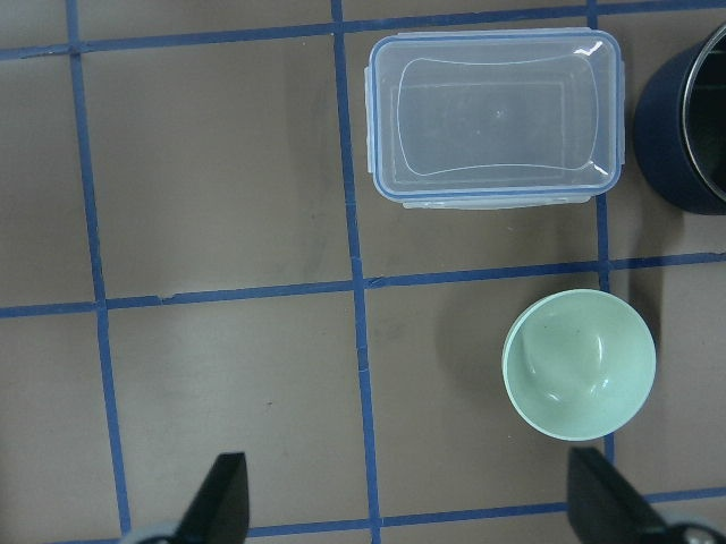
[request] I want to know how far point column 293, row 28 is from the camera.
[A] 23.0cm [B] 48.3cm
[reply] [B] 48.3cm
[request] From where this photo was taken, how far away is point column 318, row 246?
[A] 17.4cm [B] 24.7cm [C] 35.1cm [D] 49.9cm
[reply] [D] 49.9cm
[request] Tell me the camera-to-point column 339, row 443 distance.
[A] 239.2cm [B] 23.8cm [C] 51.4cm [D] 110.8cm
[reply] [C] 51.4cm
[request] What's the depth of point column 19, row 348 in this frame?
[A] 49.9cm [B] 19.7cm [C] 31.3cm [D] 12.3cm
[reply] [A] 49.9cm
